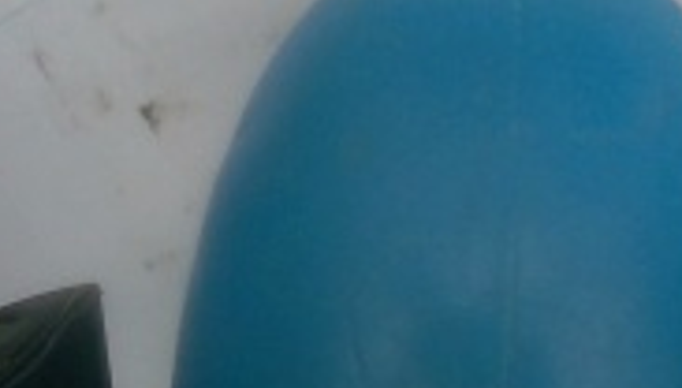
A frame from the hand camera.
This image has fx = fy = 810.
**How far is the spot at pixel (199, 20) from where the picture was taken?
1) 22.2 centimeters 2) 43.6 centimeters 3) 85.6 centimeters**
1

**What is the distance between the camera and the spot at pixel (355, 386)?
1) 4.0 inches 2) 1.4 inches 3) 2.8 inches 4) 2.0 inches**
3

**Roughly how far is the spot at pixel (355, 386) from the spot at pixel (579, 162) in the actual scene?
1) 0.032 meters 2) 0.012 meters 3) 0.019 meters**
1

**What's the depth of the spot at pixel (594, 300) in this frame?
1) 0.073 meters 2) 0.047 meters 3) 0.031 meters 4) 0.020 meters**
1

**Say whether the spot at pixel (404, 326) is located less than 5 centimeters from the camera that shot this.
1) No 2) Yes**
1

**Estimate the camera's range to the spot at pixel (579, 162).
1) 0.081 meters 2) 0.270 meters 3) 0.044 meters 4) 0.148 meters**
1

